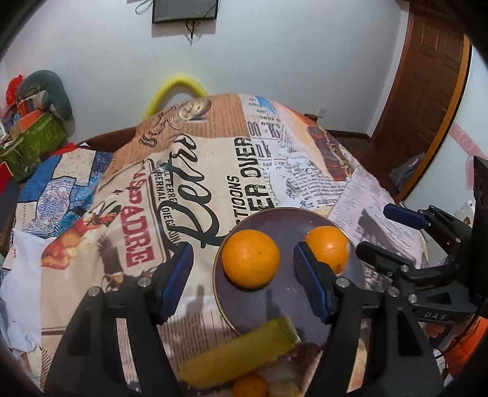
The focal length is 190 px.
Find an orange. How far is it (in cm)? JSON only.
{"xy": [249, 253], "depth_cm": 17.9}
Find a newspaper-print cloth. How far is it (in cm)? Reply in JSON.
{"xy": [207, 163], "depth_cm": 36.2}
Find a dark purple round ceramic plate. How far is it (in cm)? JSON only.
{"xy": [246, 310], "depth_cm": 17.4}
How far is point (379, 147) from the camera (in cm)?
175.9
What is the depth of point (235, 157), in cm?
38.3
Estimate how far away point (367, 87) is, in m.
1.41
